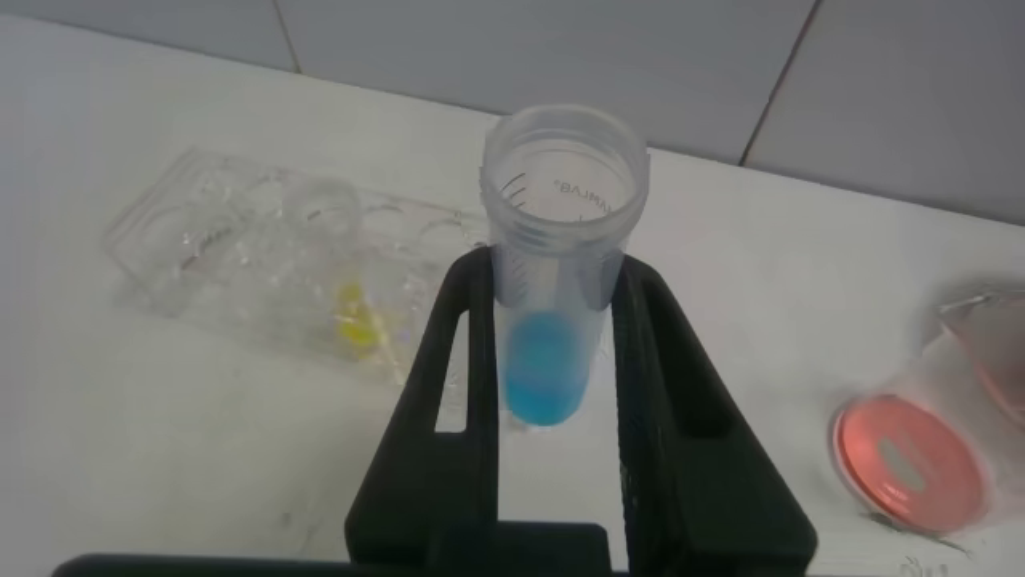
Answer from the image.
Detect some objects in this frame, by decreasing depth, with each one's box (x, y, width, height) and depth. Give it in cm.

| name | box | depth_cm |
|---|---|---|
| clear plastic tray | [102, 149, 385, 236] | 32.9 |
| clear plastic beaker | [831, 292, 194, 243] | 27.7 |

